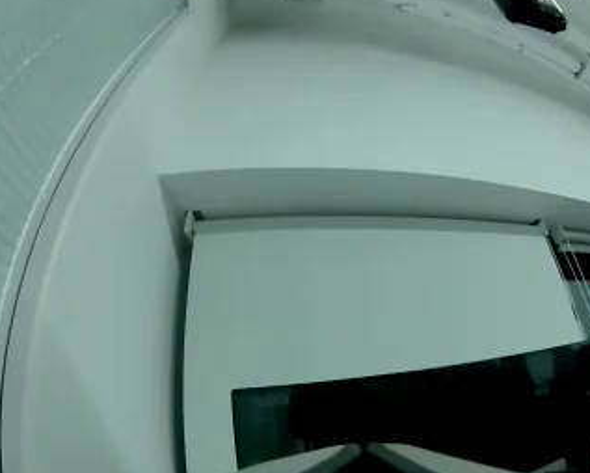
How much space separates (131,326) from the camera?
0.537m

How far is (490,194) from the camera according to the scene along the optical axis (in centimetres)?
79.3

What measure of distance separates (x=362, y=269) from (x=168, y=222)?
21.53 inches

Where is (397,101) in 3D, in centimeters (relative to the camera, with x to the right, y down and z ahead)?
(35.2, -51.3, 99.3)

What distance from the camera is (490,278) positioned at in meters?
0.732

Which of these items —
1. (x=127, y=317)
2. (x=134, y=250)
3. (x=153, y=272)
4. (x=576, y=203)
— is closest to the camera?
(x=127, y=317)

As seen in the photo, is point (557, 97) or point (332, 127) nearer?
point (332, 127)

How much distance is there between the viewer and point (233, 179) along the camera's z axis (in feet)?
2.509

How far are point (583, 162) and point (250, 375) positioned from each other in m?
1.644

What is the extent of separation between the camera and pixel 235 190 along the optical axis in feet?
2.597

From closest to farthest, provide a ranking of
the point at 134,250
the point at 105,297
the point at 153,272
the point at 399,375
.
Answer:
1. the point at 399,375
2. the point at 105,297
3. the point at 134,250
4. the point at 153,272

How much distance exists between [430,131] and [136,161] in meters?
0.855

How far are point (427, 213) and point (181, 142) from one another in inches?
30.22

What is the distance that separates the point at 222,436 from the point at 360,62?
4.736 ft

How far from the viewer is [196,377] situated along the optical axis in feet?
1.924

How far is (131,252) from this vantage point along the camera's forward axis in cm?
58.4

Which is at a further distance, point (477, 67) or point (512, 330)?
point (477, 67)

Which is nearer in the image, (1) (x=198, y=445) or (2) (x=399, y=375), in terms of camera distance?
(2) (x=399, y=375)

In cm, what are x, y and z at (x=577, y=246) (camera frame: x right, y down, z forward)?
(120.1, -3.6, 86.5)

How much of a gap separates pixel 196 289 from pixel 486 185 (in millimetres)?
891

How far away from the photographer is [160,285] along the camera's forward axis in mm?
704

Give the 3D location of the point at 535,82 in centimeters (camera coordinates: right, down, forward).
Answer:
(147.2, -112.9, 142.0)

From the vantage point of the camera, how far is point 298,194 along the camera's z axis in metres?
0.810
